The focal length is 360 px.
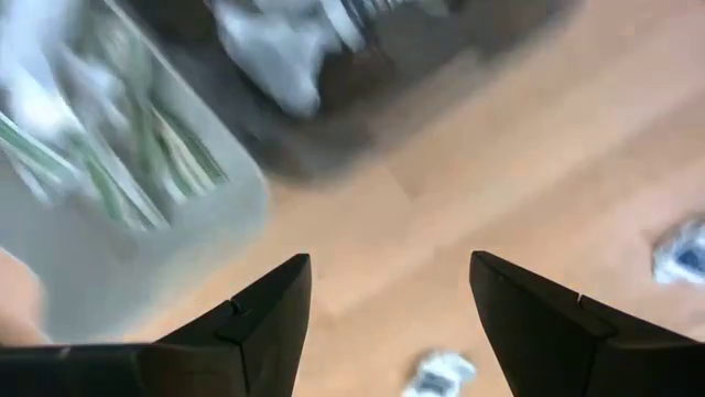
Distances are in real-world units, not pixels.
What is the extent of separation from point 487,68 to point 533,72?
0.028 m

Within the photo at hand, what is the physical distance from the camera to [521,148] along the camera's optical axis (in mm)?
226

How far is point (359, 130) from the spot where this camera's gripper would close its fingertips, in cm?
12.3

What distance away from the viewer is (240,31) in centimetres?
15.9

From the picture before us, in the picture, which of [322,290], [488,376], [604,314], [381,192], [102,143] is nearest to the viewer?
[604,314]

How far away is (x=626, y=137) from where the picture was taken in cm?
22.7

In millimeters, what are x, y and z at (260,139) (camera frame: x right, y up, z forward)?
(-57, 38, 214)

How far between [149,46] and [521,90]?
20.7 cm

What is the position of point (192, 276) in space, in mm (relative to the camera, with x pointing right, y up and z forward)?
(-116, -52, 252)

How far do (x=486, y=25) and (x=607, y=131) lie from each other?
0.107 metres

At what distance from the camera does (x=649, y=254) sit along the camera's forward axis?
266 millimetres

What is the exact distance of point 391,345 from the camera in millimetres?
289

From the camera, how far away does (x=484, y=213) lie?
244mm

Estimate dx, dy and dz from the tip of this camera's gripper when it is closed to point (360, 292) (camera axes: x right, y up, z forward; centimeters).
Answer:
(-0.6, -4.8, 15.6)

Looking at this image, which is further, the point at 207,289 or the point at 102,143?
the point at 207,289

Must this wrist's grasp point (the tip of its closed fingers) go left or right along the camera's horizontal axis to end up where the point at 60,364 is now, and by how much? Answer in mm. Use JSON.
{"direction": "left", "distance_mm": 40}

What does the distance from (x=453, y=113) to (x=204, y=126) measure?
14.7cm

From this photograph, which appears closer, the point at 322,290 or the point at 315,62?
the point at 315,62

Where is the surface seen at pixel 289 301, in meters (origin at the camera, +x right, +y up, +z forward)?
(-0.015, -0.023, 0.083)

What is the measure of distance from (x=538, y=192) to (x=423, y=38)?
12.8 centimetres

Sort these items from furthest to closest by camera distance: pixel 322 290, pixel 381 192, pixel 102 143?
pixel 322 290 > pixel 381 192 > pixel 102 143

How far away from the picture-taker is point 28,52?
159 millimetres

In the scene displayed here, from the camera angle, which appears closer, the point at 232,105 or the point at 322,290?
the point at 232,105

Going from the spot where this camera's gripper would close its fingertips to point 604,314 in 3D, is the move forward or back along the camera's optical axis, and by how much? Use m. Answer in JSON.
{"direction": "back", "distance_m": 0.044}

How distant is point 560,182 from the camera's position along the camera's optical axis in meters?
0.237

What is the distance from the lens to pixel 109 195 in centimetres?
20.2

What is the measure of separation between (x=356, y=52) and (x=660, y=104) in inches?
7.56
